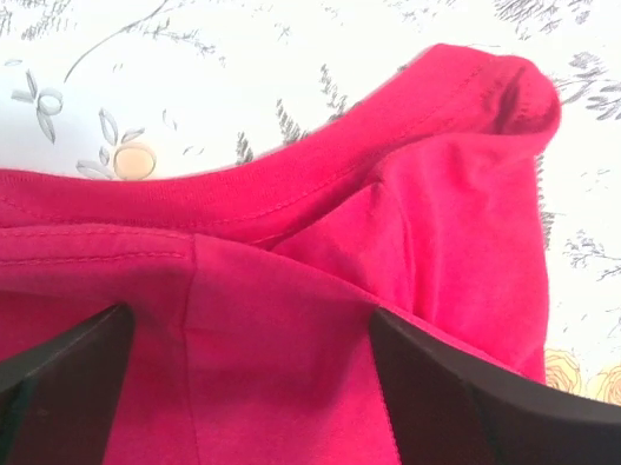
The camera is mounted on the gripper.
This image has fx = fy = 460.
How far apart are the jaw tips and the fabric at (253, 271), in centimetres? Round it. 2 centimetres
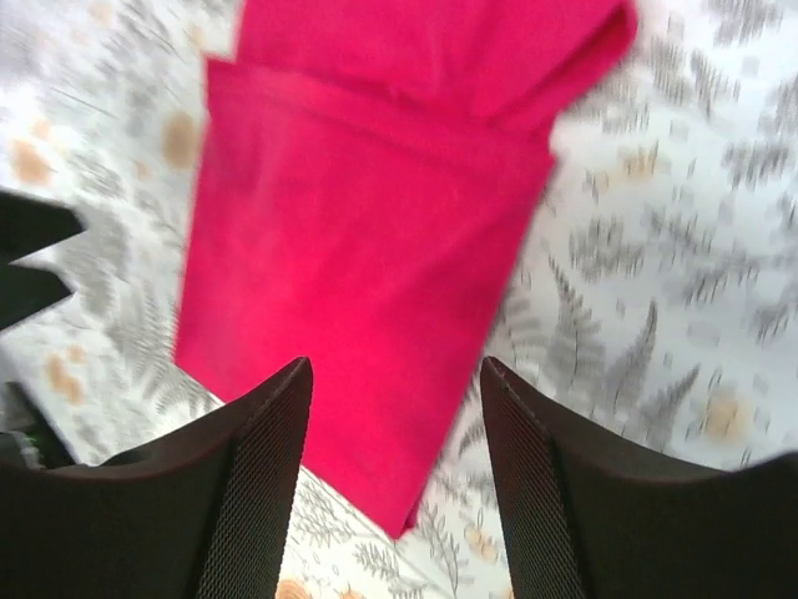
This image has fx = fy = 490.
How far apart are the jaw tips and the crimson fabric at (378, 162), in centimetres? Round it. 12 centimetres
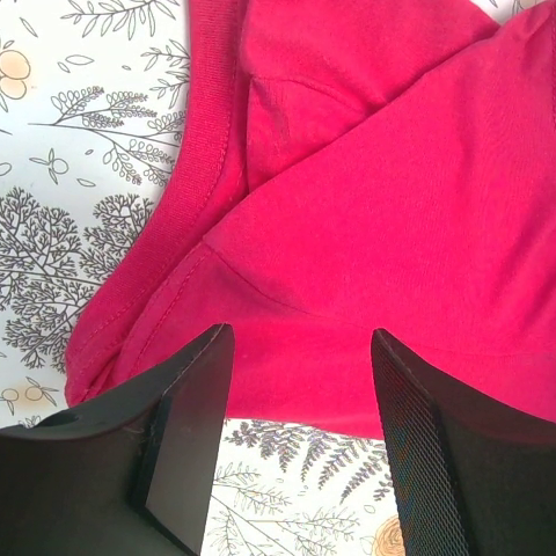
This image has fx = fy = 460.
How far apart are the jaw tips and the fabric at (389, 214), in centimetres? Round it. 8 centimetres
